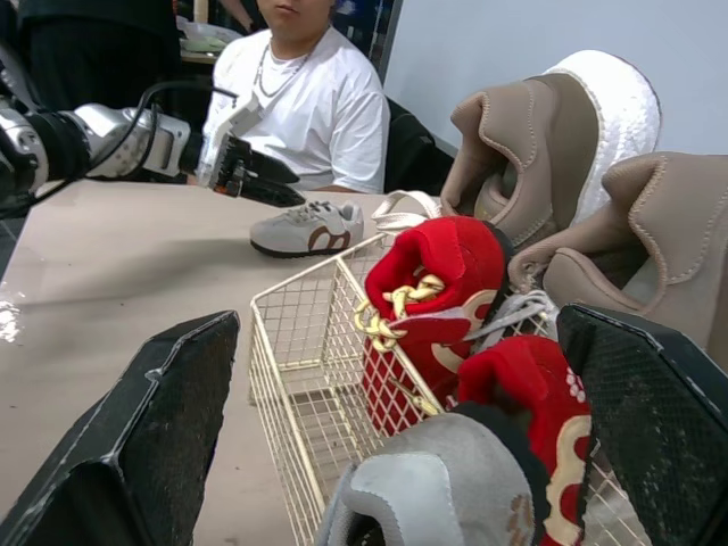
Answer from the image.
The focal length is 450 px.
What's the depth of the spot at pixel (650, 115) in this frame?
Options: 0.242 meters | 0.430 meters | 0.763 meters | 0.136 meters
0.242 meters
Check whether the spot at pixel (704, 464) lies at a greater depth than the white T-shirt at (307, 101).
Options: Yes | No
No
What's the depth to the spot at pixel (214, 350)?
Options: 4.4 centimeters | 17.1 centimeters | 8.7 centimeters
8.7 centimeters
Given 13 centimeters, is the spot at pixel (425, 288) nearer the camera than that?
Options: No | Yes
No
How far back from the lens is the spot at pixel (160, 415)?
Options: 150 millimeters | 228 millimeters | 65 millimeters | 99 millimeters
65 millimeters
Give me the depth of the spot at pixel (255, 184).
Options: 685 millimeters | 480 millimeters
480 millimeters
